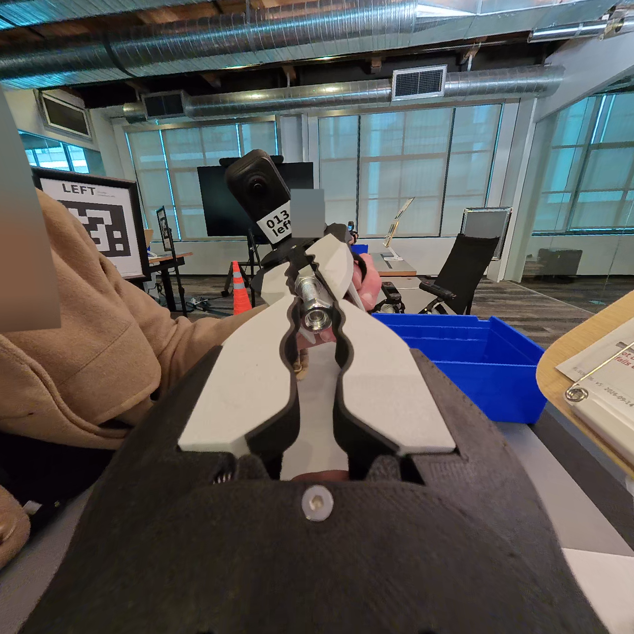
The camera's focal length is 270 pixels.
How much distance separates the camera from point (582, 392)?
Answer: 17.1 cm
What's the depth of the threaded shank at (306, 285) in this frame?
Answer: 15.7 cm
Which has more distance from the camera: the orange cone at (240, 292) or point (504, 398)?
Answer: the orange cone at (240, 292)
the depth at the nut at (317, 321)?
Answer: 13.7 cm
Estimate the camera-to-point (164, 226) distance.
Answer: 199.7 cm
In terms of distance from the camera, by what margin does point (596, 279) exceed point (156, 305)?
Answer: 411.1 cm
